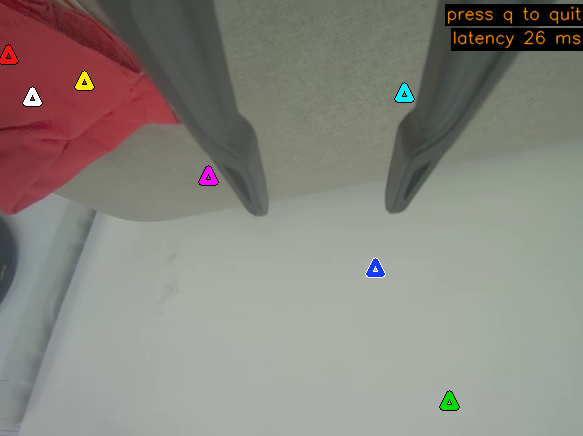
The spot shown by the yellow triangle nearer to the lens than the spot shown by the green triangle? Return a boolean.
true
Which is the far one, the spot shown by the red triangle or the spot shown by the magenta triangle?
The farther one is the spot shown by the magenta triangle.
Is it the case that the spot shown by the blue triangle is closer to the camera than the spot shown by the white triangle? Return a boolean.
false
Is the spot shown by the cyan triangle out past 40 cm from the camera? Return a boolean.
false
